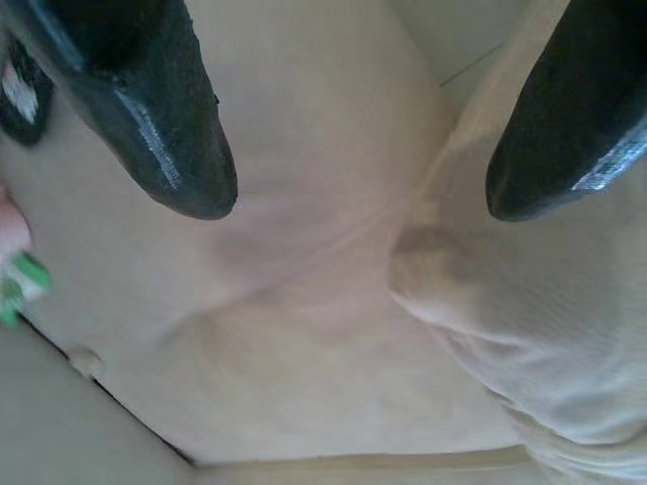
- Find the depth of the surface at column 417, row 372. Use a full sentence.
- The estimated depth of the surface at column 417, row 372 from the camera is 37.0 cm.
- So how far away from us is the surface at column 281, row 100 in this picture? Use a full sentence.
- The depth at the surface at column 281, row 100 is 26.3 cm.
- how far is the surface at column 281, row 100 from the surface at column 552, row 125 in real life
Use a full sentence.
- Between the surface at column 552, row 125 and the surface at column 281, row 100, the distance is 21.3 cm.
